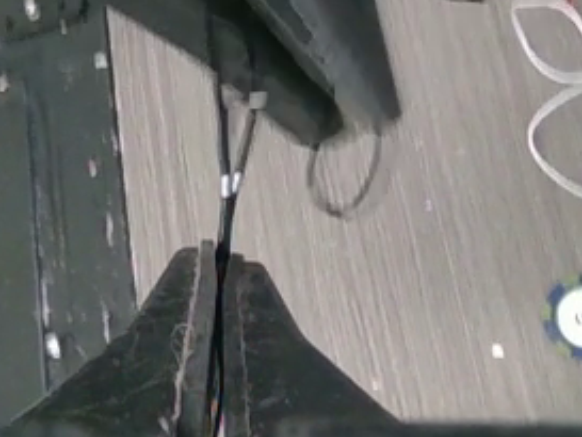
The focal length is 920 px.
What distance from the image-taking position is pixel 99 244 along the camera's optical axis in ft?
1.78

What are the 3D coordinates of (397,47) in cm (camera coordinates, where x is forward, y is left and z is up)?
(50.8, -5.8, 9.4)

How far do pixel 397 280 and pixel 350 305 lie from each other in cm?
2.8

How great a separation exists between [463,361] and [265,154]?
0.16 metres

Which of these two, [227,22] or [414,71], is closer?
[227,22]

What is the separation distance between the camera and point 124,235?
538 mm

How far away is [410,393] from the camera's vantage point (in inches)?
18.37

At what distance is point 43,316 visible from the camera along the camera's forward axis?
542 millimetres

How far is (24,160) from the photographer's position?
0.57 m

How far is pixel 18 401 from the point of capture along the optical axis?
21.06 inches

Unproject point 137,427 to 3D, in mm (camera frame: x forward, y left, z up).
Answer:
(81, 13, -18)

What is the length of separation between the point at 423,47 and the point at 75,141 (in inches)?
8.60

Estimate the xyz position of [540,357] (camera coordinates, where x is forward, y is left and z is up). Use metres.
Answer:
(0.450, -0.118, -0.065)

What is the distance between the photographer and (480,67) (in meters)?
0.49

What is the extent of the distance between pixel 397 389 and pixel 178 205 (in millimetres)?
163

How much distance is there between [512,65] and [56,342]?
29.9cm

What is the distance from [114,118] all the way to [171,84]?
42mm

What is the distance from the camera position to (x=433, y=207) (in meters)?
0.48

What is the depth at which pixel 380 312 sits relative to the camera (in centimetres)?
48.0
